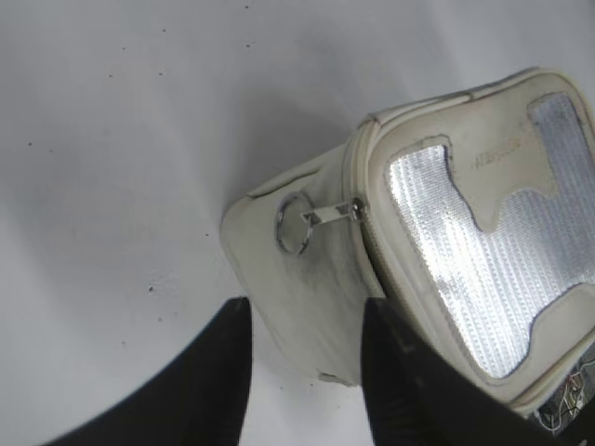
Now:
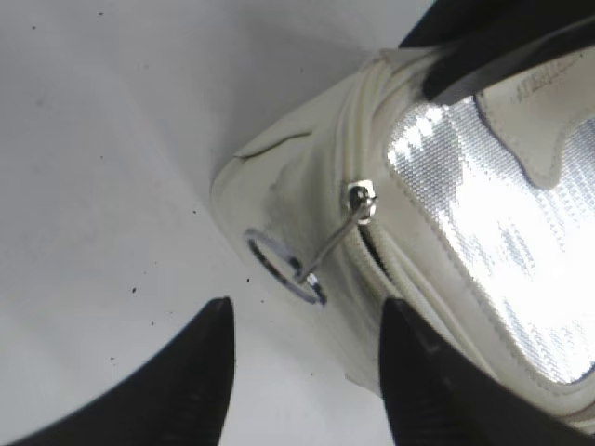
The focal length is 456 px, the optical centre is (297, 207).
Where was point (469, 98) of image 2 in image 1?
[442, 159]
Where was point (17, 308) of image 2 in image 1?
[53, 285]
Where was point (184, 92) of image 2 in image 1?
[216, 136]
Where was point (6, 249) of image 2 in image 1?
[55, 235]
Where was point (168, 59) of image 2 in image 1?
[208, 110]
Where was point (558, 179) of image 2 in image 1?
[495, 228]
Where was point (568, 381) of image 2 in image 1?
[500, 376]
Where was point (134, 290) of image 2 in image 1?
[150, 289]
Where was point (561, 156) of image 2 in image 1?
[499, 212]
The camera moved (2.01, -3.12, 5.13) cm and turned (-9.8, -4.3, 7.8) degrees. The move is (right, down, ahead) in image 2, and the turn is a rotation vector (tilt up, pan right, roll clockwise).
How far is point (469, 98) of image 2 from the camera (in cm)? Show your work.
Same point in image 1: (442, 159)
Lens distortion: small
Corrected for the turn = (442, 159) rotated by (9.8, 4.3, -7.8) degrees = (473, 52)
Shift in y = 52 − 98 = -46 px
Pixels from centre = 52 − 207 = -155 px
Depth = (focal length × move down − pixels from centre × move ahead) ÷ shift = (456 × (-3.12) − (-155) × 5.13) ÷ (-46) = (-1422.72 − (-795.15)) ÷ (-46) = -627.57 ÷ (-46) = 13.6 cm
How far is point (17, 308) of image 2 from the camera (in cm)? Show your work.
Same point in image 1: (53, 285)
Lens distortion: small
Corrected for the turn = (53, 285) rotated by (9.8, 4.3, -7.8) degrees = (106, 233)
Shift in x = 106 − 17 = 89 px
Pixels from centre = 106 − 297 = -191 px
Depth = (focal length × move right − pixels from centre × move ahead) ÷ shift = (456 × 2.01 − (-191) × 5.13) ÷ 89 = (916.56 − (-979.83)) ÷ 89 = 1896.39 ÷ 89 = 21.3 cm
